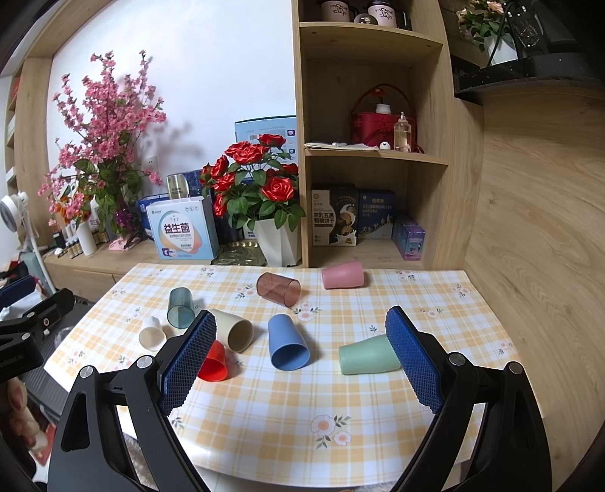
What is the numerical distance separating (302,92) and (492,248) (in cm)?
65.8

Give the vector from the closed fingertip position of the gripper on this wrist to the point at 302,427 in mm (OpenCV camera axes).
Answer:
(5, 237, 160)

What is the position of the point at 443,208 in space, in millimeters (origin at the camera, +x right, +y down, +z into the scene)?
(425, -126, 583)

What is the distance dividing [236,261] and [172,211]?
306mm

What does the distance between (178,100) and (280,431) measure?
4.082 ft

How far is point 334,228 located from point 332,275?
12.19 inches

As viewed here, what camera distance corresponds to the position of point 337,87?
2.412 ft

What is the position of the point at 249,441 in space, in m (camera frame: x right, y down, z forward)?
(-0.075, 0.290, 0.264)

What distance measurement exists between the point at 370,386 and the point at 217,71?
120.5 centimetres

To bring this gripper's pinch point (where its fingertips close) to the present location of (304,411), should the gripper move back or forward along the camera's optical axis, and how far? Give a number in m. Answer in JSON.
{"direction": "forward", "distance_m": 0.187}

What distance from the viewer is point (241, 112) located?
846mm

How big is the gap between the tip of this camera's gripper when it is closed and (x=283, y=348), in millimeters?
339

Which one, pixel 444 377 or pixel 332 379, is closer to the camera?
pixel 444 377

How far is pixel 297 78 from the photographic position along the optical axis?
469mm

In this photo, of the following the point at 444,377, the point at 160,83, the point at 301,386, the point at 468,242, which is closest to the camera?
the point at 444,377

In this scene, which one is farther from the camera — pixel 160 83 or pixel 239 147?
pixel 160 83

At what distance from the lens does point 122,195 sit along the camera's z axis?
3.152ft

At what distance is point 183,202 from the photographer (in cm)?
75.1

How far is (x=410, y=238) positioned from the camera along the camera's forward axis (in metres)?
0.740

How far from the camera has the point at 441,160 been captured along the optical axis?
1.719 feet

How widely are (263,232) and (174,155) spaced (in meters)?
0.696

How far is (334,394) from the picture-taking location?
0.343 meters

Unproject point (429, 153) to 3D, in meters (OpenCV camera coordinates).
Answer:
(0.430, -0.324, 0.631)

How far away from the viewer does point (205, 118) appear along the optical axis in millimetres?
865

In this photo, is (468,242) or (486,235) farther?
(468,242)

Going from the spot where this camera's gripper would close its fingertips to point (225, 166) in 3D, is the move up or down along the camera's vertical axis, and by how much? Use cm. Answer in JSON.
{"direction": "up", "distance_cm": 27.3}

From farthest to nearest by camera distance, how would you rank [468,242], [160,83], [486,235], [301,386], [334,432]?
[160,83] → [468,242] → [486,235] → [301,386] → [334,432]
